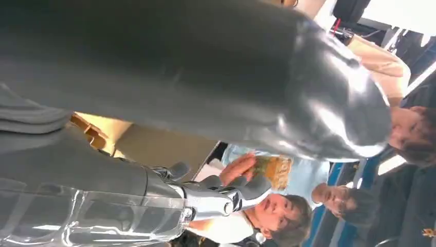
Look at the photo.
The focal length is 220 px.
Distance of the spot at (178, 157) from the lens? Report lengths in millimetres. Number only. 429
